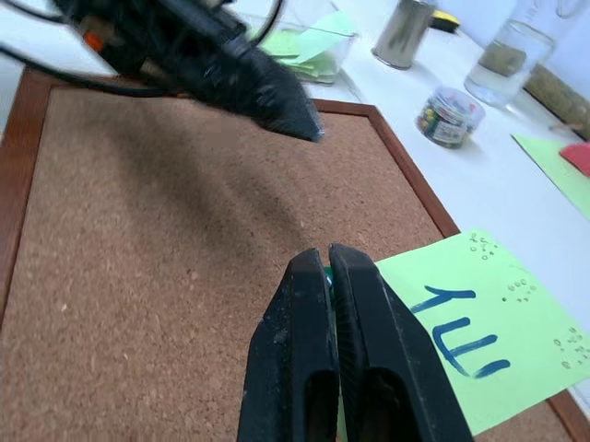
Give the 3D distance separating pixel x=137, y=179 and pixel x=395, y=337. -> 7.5 inches
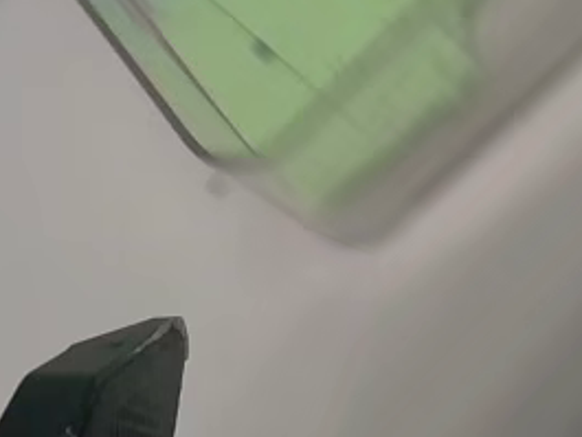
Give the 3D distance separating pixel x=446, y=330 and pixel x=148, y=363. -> 4.3 inches
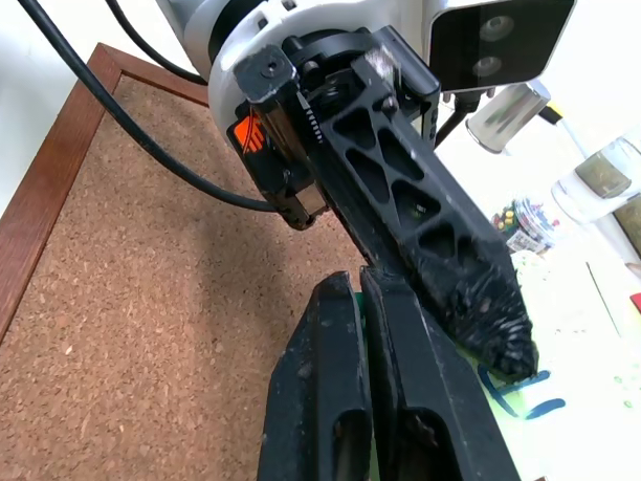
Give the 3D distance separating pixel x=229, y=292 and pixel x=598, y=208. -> 18.6 inches
